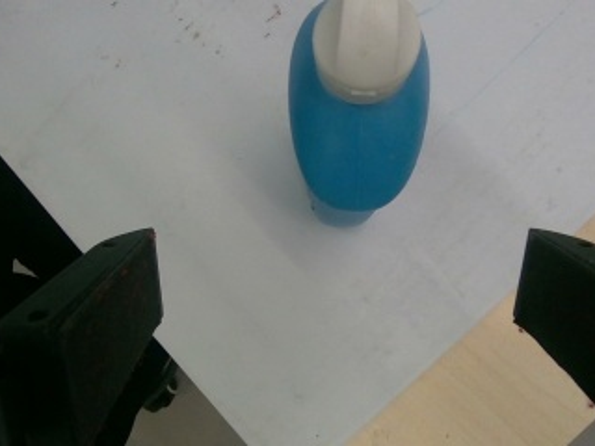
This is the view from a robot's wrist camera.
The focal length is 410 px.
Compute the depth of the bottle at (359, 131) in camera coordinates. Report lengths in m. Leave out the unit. 0.142
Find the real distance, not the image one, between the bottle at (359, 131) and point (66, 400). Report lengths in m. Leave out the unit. 0.115
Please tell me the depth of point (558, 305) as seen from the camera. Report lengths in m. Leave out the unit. 0.083
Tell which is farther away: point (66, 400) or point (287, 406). point (287, 406)
